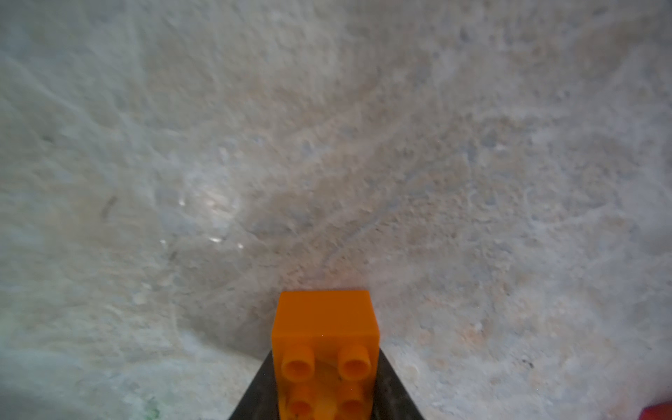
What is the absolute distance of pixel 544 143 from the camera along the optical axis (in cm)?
7.1

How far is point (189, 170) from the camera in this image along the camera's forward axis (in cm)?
6.5

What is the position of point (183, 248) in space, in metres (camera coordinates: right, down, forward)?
(-0.044, 0.008, 0.073)

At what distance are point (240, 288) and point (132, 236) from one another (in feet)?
0.12

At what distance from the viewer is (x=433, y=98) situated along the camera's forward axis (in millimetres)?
64

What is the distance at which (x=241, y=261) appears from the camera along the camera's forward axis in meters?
0.08

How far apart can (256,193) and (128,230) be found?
39 millimetres

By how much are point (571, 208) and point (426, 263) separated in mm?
52

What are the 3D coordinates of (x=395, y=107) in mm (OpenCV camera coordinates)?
(19, -28, 64)

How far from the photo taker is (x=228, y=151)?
0.210 ft

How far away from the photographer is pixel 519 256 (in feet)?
0.28

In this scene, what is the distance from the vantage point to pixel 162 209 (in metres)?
0.07

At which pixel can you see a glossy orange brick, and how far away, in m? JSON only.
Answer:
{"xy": [324, 320], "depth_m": 0.071}

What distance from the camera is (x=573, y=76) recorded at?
65 mm

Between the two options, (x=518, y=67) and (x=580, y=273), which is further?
(x=580, y=273)

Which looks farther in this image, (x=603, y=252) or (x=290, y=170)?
(x=603, y=252)

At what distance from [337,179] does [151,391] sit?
107 millimetres
